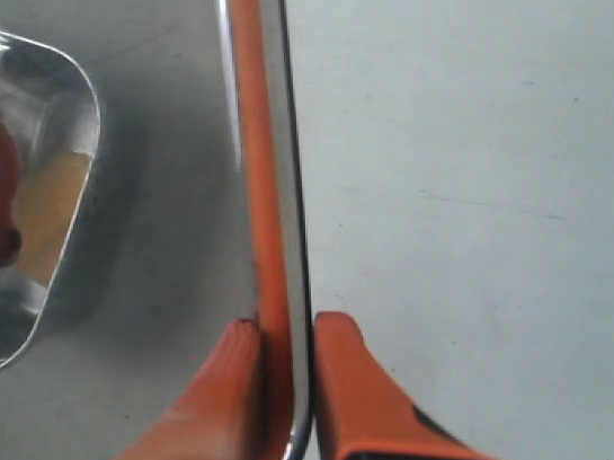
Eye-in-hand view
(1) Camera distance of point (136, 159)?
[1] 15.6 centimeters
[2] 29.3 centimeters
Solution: 2
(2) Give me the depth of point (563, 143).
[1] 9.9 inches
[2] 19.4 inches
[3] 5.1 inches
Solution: 1
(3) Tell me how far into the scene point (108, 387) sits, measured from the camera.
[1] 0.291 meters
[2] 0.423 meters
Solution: 1
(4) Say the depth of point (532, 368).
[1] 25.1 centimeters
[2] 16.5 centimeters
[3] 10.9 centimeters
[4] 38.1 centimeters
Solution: 1
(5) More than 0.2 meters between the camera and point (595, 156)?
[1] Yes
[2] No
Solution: 1
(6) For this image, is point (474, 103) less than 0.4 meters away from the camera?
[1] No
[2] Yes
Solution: 2
